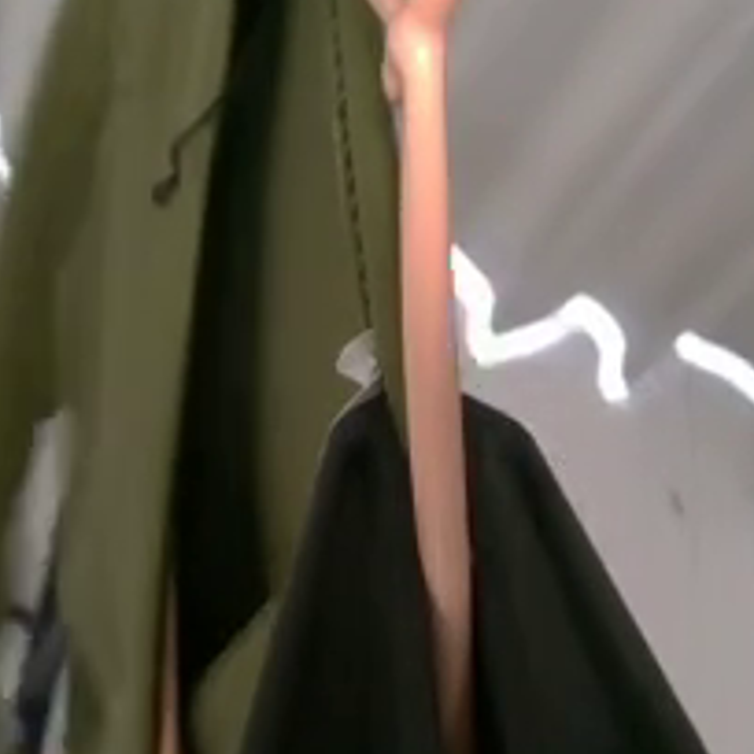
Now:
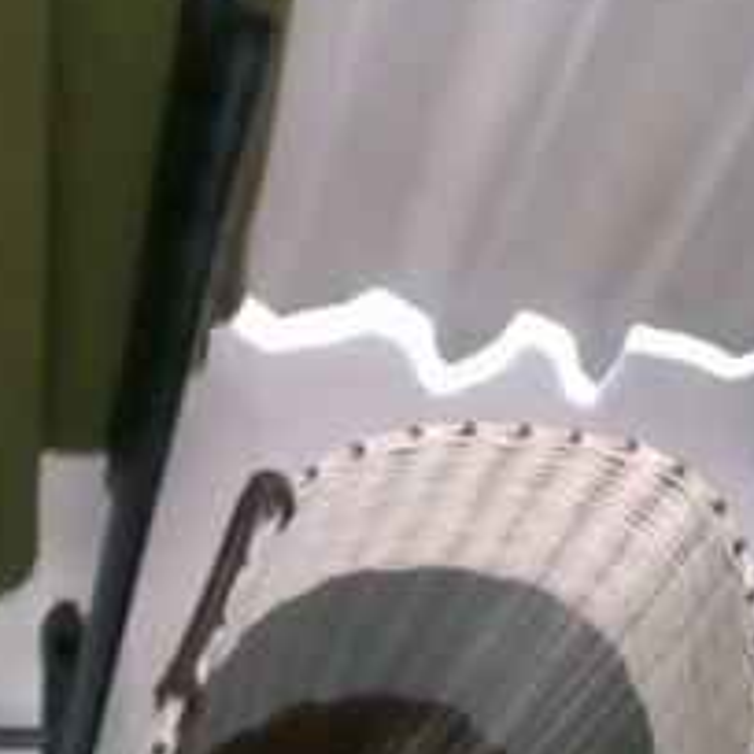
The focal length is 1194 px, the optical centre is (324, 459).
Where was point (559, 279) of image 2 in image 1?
[630, 272]
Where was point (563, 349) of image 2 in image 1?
[611, 341]
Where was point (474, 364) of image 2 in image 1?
[522, 336]
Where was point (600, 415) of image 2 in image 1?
[627, 417]
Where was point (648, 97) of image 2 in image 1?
[745, 155]
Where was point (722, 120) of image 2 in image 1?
out of view
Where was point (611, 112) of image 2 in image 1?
[706, 159]
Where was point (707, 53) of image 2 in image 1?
out of view
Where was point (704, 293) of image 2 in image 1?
out of view
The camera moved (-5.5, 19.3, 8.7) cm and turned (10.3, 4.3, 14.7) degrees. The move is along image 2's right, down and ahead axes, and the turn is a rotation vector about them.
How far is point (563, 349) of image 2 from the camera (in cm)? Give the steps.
Same point in image 1: (611, 341)
Lens distortion: small
Corrected for the turn = (611, 341) rotated by (-10.3, -4.3, -14.7) degrees = (506, 498)
Parallax in y = 498 - 349 = 149 px
Pixels from centre = 498 - 459 = 39 px
Depth = (focal length · move down - pixels from centre · move ahead) / parallax = (1194 · 19.3 - 39 · 8.7) / 149 = (23044.2 - 339.3) / 149 = 22704.9 / 149 = 152.4 cm
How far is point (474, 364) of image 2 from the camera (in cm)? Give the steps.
Same point in image 1: (522, 336)
Lens distortion: small
Corrected for the turn = (522, 336) rotated by (-10.3, -4.3, -14.7) degrees = (421, 515)
Parallax in y = 515 - 364 = 151 px
Pixels from centre = 515 - 459 = 56 px
Depth = (focal length · move down - pixels from centre · move ahead) / parallax = (1194 · 19.3 - 56 · 8.7) / 151 = (23044.2 - 487.2) / 151 = 22557 / 151 = 149.4 cm
